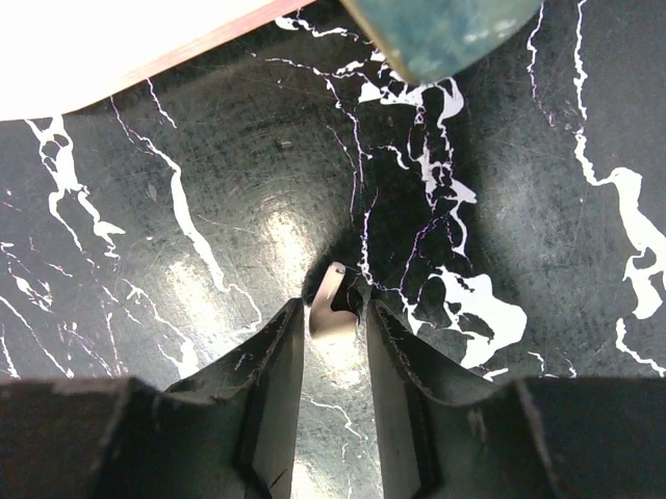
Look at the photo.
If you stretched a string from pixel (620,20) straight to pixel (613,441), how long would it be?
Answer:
roughly 122 mm
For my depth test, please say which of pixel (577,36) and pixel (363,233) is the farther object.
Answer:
pixel (363,233)
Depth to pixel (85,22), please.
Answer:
roughly 107 mm
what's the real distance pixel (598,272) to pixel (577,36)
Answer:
roughly 72 mm
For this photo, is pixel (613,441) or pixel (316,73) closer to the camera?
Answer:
pixel (613,441)
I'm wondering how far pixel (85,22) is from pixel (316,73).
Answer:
roughly 64 mm
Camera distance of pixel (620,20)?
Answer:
roughly 108 mm
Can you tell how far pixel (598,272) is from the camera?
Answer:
roughly 132 mm
